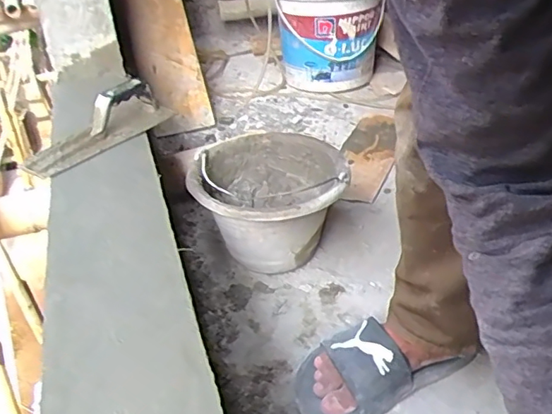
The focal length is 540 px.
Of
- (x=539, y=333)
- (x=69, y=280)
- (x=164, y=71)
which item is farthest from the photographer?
(x=164, y=71)

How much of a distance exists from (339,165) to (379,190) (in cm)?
25.5

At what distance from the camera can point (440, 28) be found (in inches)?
9.29

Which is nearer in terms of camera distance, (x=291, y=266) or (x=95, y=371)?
(x=95, y=371)

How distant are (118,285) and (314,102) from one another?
3.435ft

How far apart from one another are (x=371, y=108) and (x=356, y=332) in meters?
0.846

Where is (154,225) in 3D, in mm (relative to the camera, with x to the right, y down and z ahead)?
(-147, 23, 647)

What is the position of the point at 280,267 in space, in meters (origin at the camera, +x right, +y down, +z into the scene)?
(0.008, 0.099, 0.880)

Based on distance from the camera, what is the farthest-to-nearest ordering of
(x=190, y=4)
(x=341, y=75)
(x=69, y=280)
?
1. (x=190, y=4)
2. (x=341, y=75)
3. (x=69, y=280)

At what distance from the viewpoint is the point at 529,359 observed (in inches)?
10.11

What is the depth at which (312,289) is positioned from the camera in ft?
2.836

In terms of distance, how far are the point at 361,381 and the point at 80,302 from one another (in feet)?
1.126

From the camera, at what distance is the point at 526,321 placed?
257 millimetres

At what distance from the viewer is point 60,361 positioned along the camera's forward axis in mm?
462

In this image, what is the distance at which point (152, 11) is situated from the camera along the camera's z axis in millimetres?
1280

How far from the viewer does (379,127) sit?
1329 millimetres

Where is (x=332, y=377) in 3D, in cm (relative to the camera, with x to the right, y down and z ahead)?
(7.2, 21.9, 68.8)

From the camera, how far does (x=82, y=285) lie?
55.4 cm

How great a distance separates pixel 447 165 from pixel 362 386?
436 mm

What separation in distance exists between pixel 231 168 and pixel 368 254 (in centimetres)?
28.7

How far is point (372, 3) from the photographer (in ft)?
4.651

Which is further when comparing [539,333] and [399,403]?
[399,403]

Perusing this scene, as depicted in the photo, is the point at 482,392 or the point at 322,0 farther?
the point at 322,0
